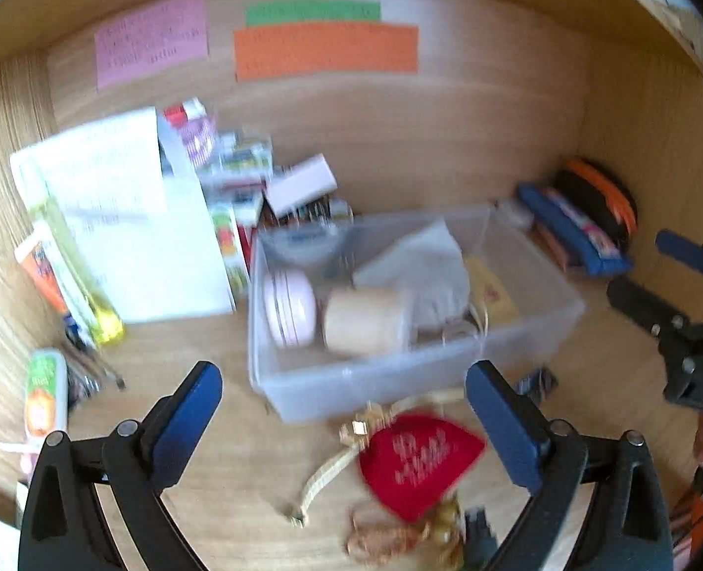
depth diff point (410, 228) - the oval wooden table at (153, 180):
Not found
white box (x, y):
(299, 184)
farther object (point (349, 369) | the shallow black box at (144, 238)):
No shallow black box in view
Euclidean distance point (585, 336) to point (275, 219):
37.1 cm
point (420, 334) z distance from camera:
27.3 cm
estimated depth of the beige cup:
21.5 cm
